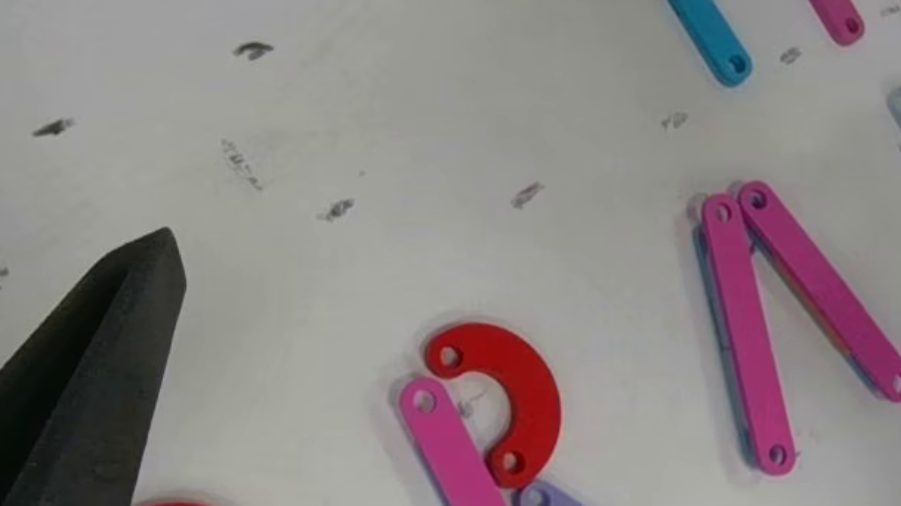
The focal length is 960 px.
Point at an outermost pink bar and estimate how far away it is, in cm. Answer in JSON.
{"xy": [727, 237], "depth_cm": 44.1}
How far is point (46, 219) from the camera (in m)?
0.361
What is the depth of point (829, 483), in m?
0.447
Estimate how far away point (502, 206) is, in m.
0.422
